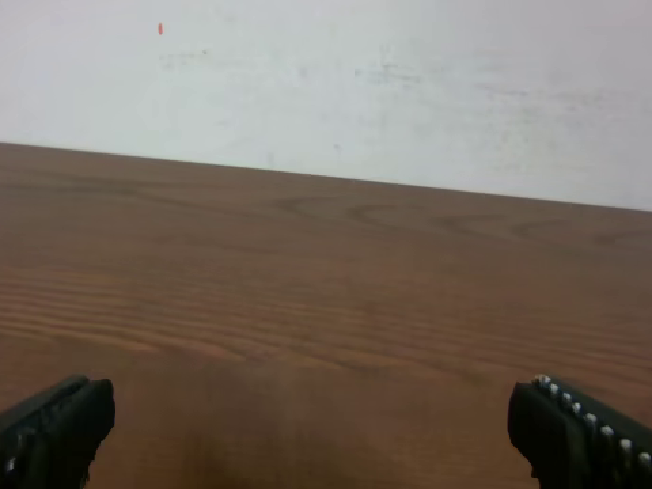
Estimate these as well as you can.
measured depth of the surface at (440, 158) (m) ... 0.596
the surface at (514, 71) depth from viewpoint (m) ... 0.541
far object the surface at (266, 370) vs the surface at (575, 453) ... surface at (266, 370)
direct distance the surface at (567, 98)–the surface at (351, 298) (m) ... 0.399
